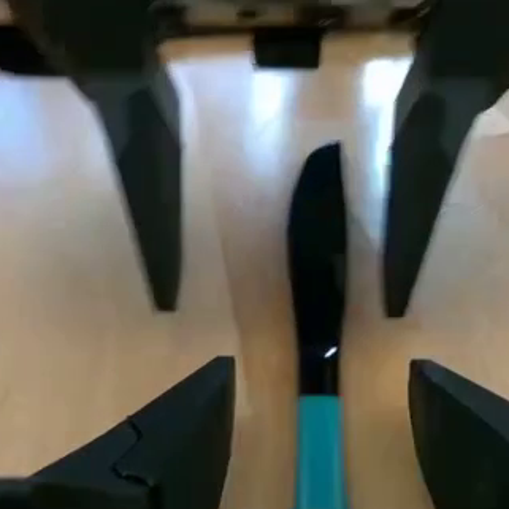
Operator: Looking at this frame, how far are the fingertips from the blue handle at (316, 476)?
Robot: 0.022 meters.
